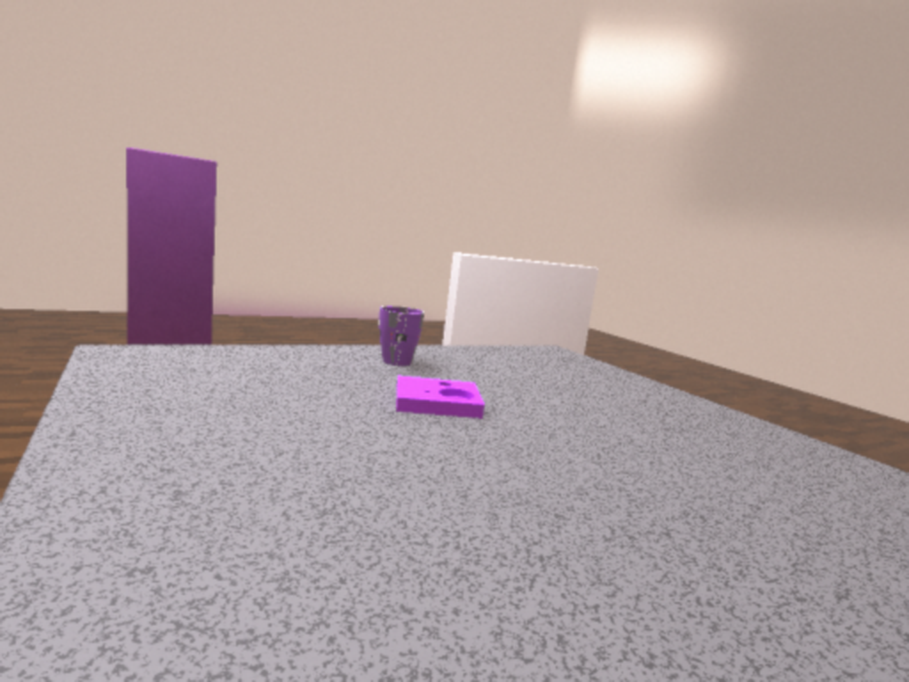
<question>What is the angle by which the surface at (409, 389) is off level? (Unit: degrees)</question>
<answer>1</answer>
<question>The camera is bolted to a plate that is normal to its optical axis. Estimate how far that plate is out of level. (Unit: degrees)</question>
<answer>79</answer>
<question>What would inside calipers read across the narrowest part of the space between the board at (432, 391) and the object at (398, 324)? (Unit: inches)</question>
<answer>4.2</answer>
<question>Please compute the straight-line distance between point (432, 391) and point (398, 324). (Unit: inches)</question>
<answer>6.7</answer>
